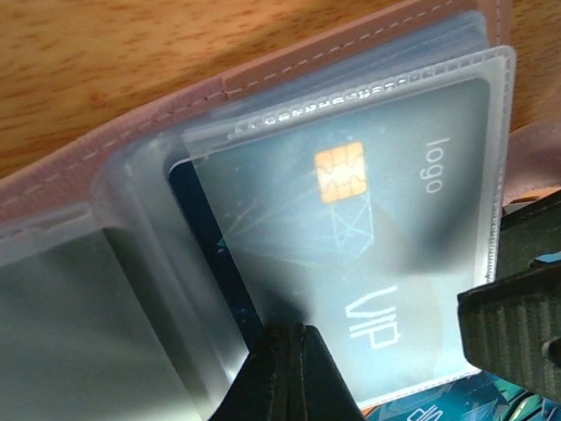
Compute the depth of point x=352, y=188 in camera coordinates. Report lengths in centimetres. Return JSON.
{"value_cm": 7.6}
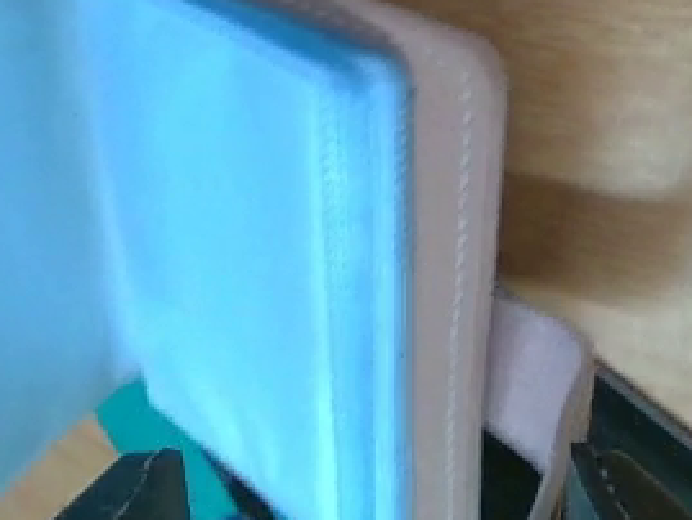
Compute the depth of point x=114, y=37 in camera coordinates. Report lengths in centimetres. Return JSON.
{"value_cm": 14.6}
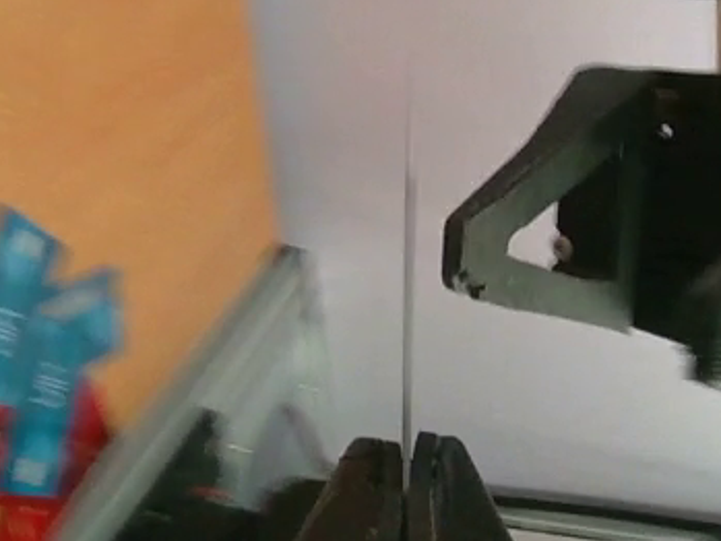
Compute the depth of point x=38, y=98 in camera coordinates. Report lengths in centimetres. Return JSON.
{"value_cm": 39.8}
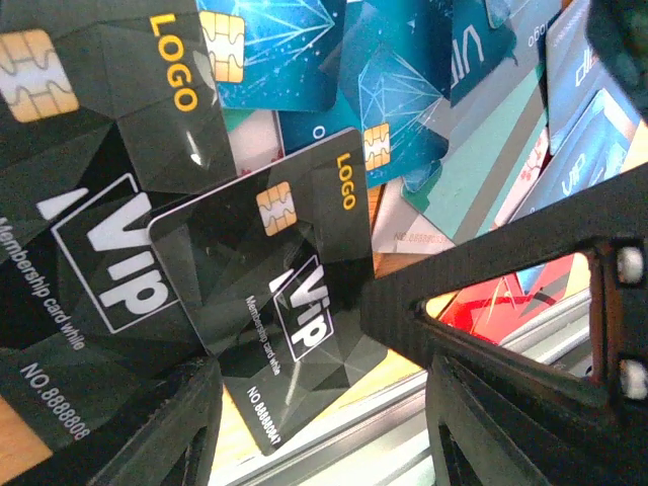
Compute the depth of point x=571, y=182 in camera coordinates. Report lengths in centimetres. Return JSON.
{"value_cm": 18.4}
